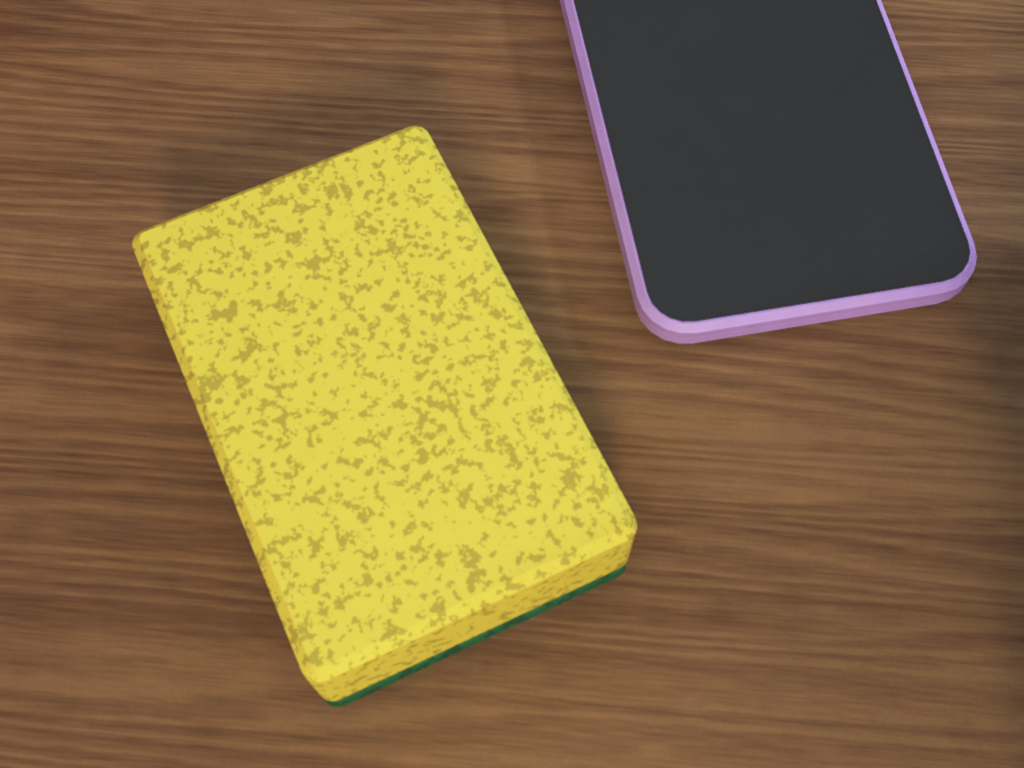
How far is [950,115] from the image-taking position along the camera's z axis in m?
0.292

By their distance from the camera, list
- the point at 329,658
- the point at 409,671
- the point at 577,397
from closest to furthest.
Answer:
the point at 329,658 → the point at 409,671 → the point at 577,397

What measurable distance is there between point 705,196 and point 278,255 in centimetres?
9.6

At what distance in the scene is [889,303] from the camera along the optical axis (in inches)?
10.45

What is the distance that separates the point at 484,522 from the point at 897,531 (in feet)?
0.291

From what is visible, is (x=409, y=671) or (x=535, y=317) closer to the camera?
(x=409, y=671)

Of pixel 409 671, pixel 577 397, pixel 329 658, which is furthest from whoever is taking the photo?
pixel 577 397

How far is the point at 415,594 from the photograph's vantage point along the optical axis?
216mm

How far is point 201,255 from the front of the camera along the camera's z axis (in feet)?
0.803

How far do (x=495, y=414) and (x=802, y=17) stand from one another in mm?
135

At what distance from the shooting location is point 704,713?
23.6 centimetres

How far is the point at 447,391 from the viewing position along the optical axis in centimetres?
23.2

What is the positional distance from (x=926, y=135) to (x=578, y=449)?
12.0 centimetres

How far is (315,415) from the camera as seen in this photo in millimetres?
230

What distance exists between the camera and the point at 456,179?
0.286 meters

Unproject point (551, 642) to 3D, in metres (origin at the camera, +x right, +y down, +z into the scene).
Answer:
(0.008, 0.051, 0.241)

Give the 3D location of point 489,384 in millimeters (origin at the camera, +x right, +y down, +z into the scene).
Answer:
(-4, 0, 233)

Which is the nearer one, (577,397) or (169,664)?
(169,664)

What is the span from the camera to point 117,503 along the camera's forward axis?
253 mm

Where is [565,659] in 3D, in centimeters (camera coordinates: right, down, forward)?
(1.0, 5.4, 24.0)

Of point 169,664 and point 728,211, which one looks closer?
point 169,664

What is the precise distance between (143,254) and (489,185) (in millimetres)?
82
